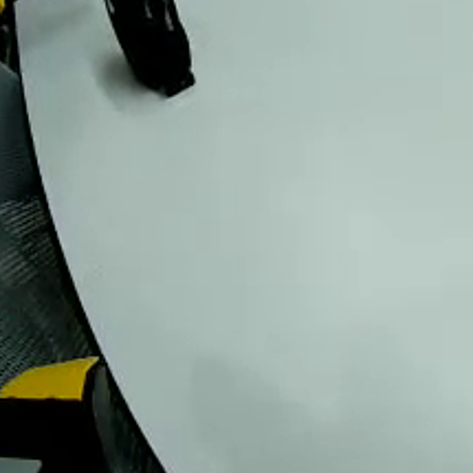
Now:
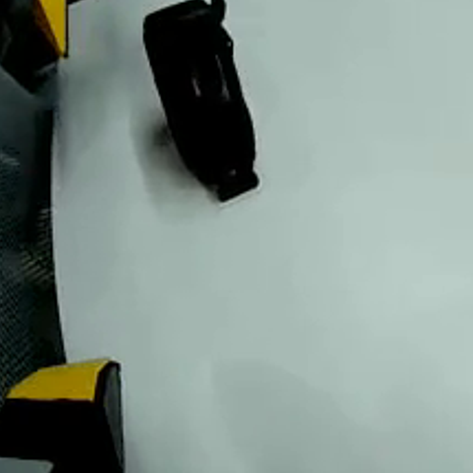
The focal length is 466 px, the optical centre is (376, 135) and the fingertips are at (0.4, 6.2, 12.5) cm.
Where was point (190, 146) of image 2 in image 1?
[142, 64]
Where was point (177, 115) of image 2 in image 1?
[128, 43]
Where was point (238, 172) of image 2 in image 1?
[180, 76]
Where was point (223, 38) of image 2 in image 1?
out of view
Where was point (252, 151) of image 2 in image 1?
[188, 63]
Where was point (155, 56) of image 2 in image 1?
[114, 0]
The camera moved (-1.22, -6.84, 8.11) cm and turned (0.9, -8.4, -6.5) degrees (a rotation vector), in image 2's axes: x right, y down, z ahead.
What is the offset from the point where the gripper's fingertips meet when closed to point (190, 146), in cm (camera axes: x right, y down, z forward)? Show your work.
Same point in image 1: (142, 64)
Lens distortion: too large to triangulate
Depth ≈ 24.7 cm
Right of the camera ≈ -10.5 cm
Down from the camera ≈ 0.6 cm
From the fingertips = (right, down, depth) - fingertips = (-10.5, 0.6, 24.7) - (0.4, 6.2, 12.5) = (-10.9, -5.6, 12.2) cm
Is that point where the fingertips would close? no
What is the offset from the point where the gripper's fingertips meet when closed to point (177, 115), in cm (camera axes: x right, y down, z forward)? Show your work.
Same point in image 1: (128, 43)
Lens distortion: too large to triangulate
Depth ≈ 24.4 cm
Right of the camera ≈ -11.2 cm
Down from the camera ≈ -1.1 cm
From the fingertips = (right, down, depth) - fingertips = (-11.2, -1.1, 24.4) - (0.4, 6.2, 12.5) = (-11.6, -7.3, 11.9) cm
Is that point where the fingertips would close? no
